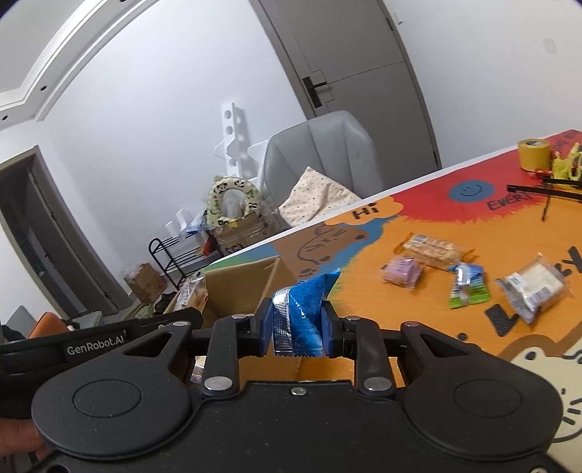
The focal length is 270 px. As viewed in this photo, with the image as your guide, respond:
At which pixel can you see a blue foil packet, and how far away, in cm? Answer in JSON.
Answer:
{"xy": [303, 308], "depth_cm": 12.8}

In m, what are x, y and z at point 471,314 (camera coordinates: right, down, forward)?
(0.187, 0.080, 0.243)

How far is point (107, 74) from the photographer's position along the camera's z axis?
153.0cm

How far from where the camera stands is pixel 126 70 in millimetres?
1537

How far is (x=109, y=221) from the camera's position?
218.4cm

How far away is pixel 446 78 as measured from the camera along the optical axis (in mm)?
1182

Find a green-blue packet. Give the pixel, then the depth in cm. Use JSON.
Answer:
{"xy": [468, 285], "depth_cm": 25.3}

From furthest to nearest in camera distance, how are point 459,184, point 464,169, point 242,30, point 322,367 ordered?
point 242,30
point 464,169
point 459,184
point 322,367

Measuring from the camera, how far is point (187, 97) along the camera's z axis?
5.559ft

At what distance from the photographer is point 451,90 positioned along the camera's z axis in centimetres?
120.0

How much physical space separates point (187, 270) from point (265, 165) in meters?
1.680

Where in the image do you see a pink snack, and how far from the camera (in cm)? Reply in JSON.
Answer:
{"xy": [402, 271], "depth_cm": 31.6}

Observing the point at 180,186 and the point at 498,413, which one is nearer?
the point at 498,413

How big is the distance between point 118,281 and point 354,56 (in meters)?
2.996

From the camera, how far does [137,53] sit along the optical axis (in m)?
1.480

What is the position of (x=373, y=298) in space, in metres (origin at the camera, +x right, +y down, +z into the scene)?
(0.096, 0.075, 0.335)

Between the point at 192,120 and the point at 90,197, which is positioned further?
the point at 90,197

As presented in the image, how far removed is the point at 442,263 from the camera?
309 millimetres

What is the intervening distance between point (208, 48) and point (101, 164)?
1384mm

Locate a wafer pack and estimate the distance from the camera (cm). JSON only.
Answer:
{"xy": [433, 247], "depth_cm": 32.7}

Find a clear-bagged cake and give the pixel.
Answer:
(532,286)

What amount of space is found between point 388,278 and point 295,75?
5.792ft
